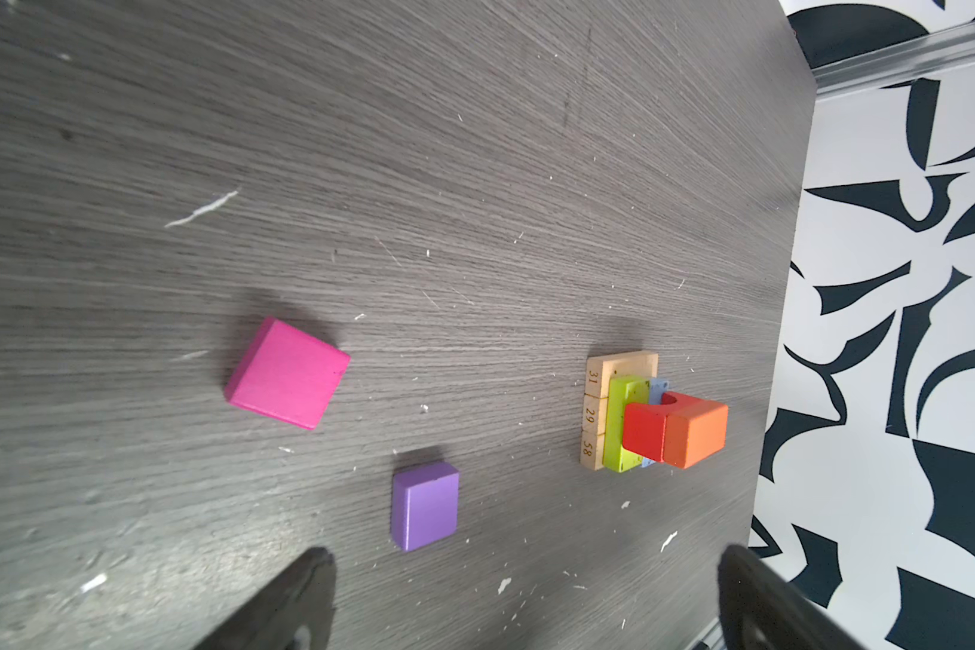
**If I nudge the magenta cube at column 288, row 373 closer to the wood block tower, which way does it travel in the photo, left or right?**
right

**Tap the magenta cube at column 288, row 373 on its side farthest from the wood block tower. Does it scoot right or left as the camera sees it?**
right

